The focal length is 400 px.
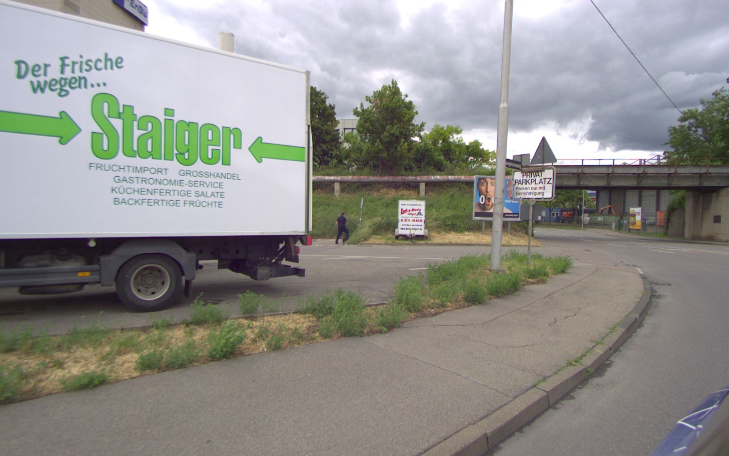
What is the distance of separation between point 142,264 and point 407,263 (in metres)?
7.52

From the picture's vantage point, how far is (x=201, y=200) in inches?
226

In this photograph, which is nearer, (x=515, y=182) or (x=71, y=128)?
(x=71, y=128)

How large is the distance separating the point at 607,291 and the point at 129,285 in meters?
8.55

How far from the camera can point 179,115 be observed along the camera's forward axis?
5542 mm

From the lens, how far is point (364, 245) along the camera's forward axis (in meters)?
19.9

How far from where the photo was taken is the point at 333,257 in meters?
13.1

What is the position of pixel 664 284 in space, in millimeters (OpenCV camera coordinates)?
(7825, 1413, 10491)

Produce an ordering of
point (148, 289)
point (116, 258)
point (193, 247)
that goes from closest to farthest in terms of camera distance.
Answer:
1. point (116, 258)
2. point (148, 289)
3. point (193, 247)

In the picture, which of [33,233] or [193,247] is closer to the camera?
[33,233]

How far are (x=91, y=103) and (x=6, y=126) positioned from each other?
0.87 m

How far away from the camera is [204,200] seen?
18.8ft

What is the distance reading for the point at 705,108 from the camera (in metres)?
38.1

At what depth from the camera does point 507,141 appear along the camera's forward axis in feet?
30.1

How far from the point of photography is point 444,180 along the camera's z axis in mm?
32383

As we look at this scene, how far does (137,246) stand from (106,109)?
1.71m

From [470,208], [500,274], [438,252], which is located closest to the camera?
[500,274]

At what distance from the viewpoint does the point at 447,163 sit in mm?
41967

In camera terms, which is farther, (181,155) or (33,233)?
(181,155)

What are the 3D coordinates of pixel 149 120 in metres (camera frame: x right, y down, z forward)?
(-2.83, -1.36, 5.32)

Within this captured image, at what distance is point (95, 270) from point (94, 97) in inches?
81.5

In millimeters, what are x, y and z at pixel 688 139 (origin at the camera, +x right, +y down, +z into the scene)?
(32627, -8610, 40333)

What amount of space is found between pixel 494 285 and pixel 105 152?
6.42m
